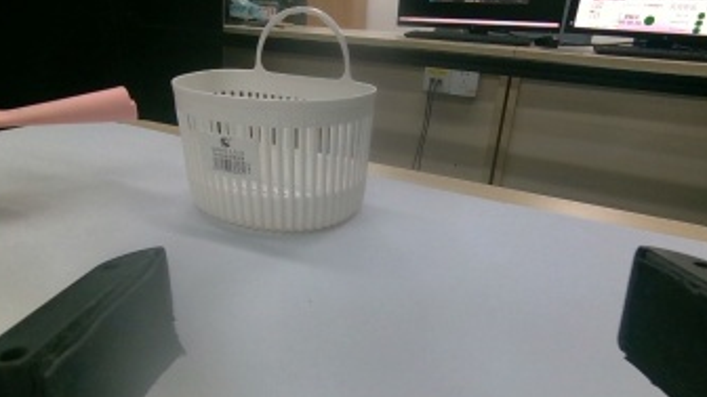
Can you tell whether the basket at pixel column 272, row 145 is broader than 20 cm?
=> no
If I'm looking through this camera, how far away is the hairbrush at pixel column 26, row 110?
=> 34.5 cm
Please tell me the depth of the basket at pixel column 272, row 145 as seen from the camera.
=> 31.1 cm
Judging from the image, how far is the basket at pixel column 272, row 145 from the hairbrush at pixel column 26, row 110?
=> 20.0 cm
